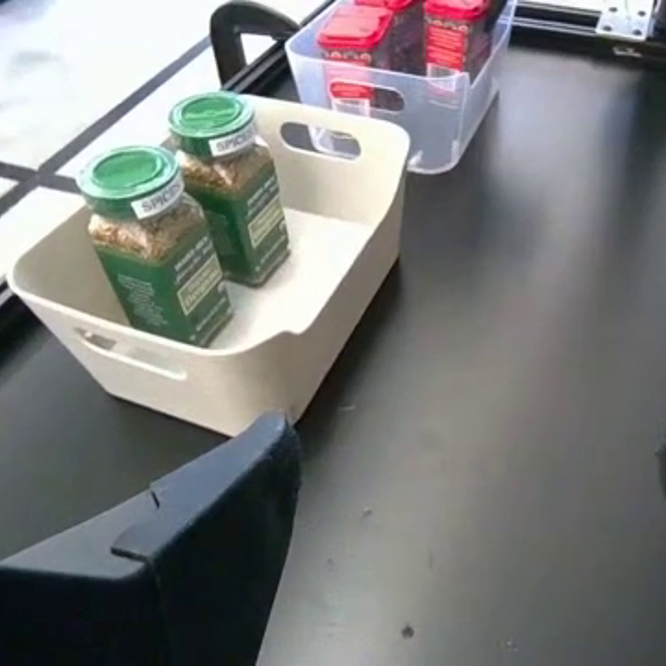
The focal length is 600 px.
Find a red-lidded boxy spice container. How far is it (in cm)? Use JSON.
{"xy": [457, 30], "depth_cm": 47.5}
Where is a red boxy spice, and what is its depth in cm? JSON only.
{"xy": [407, 34], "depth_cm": 50.5}
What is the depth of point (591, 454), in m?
0.306
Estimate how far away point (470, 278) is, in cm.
39.2
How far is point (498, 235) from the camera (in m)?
0.422
